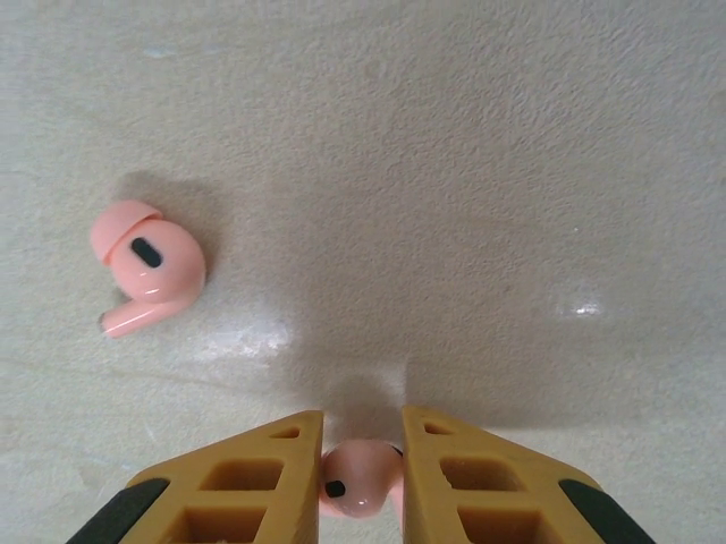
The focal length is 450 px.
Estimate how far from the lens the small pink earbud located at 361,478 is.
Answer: 0.088 m
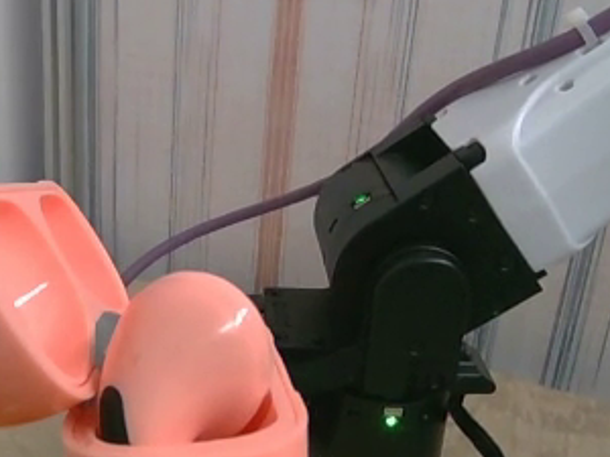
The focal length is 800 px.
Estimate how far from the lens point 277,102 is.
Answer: 0.799 m
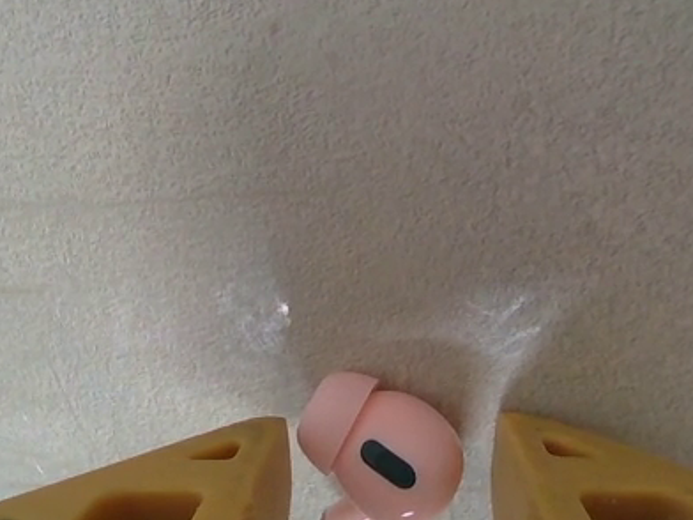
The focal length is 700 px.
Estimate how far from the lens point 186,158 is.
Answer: 0.084 m
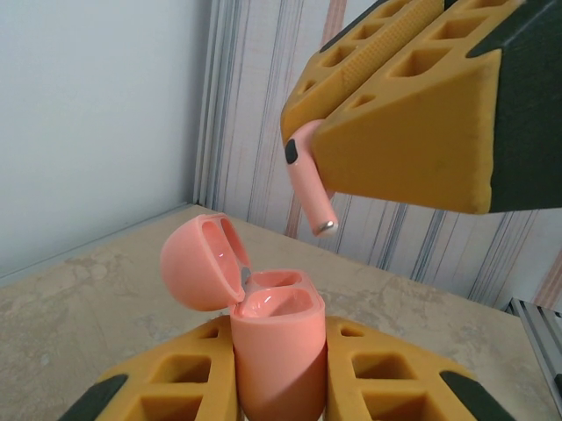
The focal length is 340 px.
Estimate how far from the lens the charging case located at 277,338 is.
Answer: 0.067 m
